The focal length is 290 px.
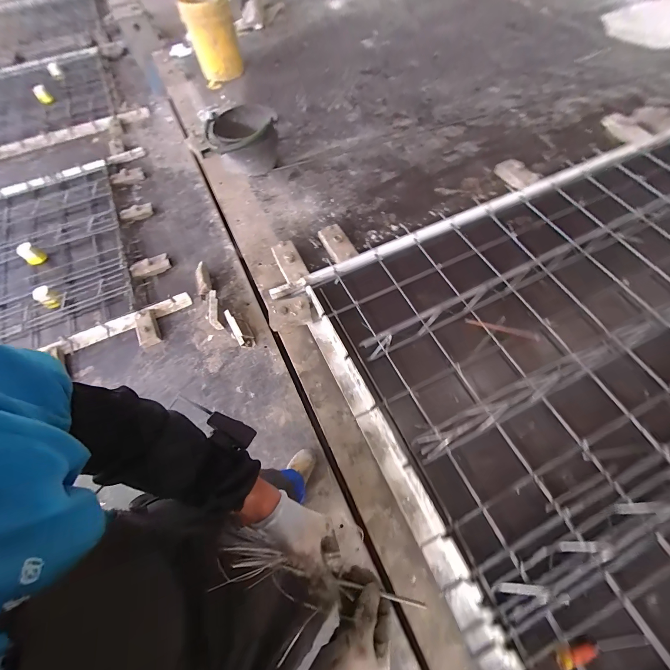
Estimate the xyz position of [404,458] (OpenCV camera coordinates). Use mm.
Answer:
(208, 367, 863)

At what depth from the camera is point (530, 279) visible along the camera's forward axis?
115.9 centimetres

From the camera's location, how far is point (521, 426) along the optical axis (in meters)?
0.919

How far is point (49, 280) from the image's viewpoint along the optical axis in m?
1.794

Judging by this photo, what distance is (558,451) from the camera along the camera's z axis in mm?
868

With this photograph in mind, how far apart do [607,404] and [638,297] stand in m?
0.481

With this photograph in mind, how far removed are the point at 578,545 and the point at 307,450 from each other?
0.942 metres

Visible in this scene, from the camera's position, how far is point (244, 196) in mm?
1497

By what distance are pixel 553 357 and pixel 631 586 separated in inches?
24.75

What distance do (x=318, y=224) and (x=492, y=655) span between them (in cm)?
152.7

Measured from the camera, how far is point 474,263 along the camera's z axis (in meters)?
1.185

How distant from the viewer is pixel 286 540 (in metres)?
0.383

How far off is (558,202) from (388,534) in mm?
1560

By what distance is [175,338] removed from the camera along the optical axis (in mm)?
1625

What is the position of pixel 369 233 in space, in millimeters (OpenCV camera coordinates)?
(160, -470, 1336)

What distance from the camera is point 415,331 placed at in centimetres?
108.8

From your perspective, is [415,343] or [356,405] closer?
[356,405]

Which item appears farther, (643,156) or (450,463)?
(643,156)

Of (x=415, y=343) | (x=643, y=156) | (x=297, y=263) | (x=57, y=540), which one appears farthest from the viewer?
(x=643, y=156)

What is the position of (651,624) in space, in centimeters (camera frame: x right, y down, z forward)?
(80.8, 73.9, 74.0)

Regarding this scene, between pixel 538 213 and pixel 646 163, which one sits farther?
pixel 646 163

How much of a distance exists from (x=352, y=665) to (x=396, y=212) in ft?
5.189

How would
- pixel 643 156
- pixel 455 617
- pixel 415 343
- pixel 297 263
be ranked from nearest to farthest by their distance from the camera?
pixel 455 617
pixel 415 343
pixel 297 263
pixel 643 156
